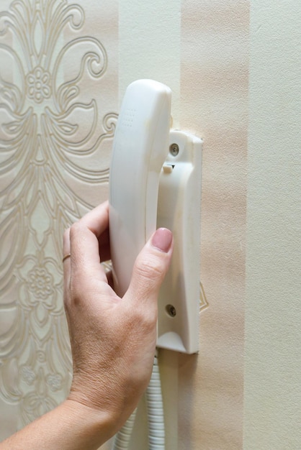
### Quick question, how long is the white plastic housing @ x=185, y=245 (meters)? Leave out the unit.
0.191

